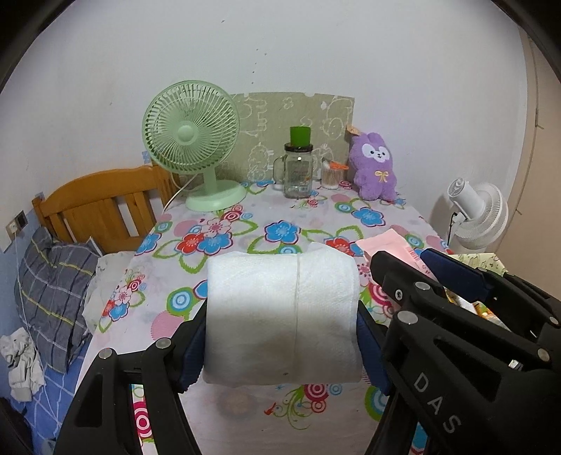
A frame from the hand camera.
| pixel x=432, y=194 depth value (millimeters) | 725 |
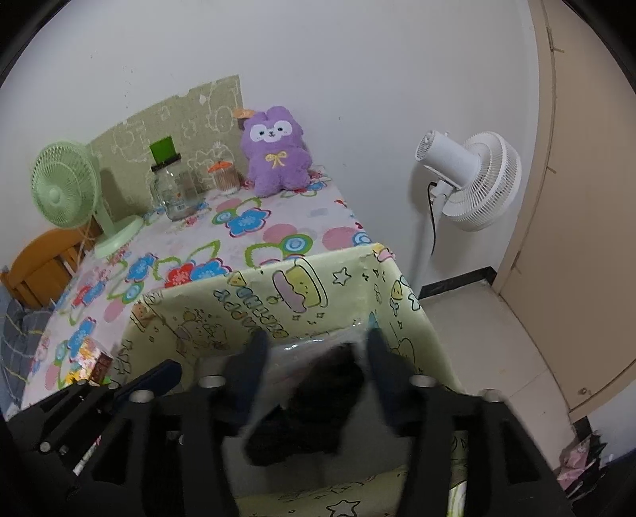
| pixel x=459, y=395 depth value (millimeters) | 67 |
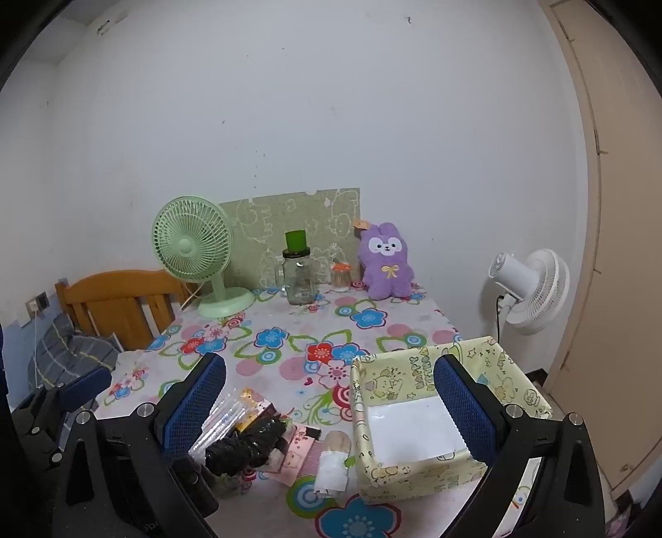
| pixel x=140, y=156 depth value (millimeters) | 619 |
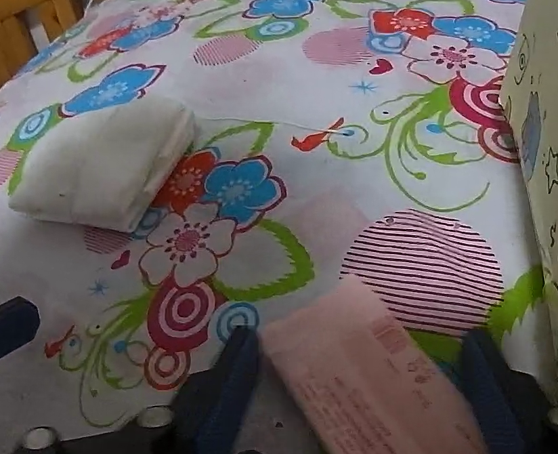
| pixel x=378, y=302 depth value (millimeters) | 127 |
